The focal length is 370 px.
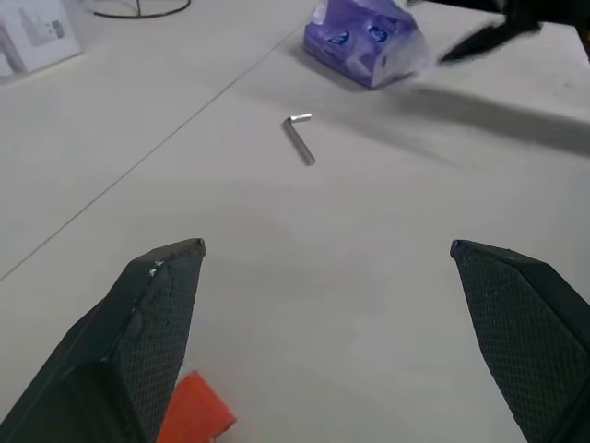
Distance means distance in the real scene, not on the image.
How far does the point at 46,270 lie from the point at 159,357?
0.179 metres

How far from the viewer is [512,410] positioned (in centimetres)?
7.5

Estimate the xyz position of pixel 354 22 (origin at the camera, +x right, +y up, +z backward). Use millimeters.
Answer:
(63, 217, -389)

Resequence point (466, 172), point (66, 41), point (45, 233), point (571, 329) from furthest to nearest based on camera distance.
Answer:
1. point (66, 41)
2. point (466, 172)
3. point (45, 233)
4. point (571, 329)

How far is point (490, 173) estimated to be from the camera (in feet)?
0.976

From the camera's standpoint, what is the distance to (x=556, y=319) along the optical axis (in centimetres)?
6.2

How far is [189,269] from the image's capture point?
0.296ft

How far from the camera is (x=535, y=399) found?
0.221 ft

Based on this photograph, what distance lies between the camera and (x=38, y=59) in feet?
1.166

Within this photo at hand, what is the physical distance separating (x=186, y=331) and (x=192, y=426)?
92 millimetres

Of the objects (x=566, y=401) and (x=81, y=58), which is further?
(x=81, y=58)

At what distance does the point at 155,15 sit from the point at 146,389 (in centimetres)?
54.6

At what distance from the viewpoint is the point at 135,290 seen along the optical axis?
0.217 ft

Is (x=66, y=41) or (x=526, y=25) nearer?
(x=526, y=25)

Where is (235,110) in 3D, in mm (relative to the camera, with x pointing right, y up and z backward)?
(-56, 104, -334)

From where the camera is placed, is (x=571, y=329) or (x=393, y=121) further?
(x=393, y=121)

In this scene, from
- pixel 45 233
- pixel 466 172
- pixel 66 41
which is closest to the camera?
pixel 45 233

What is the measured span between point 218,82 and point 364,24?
0.164 m

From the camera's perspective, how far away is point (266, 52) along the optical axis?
43.0 cm

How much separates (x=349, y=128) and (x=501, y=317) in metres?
0.271

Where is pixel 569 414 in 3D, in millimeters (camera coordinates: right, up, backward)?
(45, -32, -59)

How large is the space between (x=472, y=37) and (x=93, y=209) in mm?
344

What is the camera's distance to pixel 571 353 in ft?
0.193
